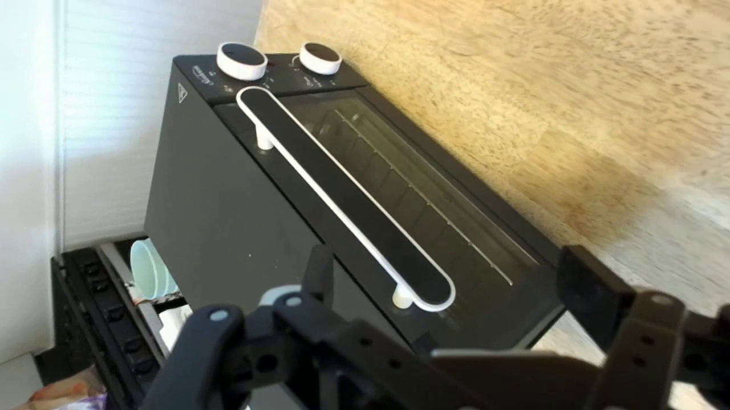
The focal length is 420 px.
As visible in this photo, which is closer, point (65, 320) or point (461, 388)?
point (461, 388)

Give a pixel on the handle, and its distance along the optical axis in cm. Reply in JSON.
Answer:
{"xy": [353, 205], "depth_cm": 24.1}

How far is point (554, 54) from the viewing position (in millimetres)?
345

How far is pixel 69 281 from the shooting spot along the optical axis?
1.61 m

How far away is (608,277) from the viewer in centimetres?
12.9

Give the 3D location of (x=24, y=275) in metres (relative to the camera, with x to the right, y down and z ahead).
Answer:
(-1.335, 0.265, 1.628)

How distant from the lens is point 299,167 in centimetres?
25.0

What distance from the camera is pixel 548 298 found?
310mm

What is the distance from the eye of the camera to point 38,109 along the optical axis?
4.437 ft

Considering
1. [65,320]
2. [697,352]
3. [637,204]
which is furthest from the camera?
[65,320]

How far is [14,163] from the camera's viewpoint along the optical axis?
1.39m

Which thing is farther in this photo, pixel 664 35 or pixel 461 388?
pixel 664 35

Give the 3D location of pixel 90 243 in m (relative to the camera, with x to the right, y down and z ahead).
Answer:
(-1.174, 0.151, 1.776)

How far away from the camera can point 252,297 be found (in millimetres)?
336

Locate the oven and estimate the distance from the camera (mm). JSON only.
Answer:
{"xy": [227, 217], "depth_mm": 339}

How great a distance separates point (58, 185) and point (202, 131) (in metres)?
1.56

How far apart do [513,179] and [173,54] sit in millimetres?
1526

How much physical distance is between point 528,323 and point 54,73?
1.59 meters

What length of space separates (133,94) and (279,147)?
154.8 cm
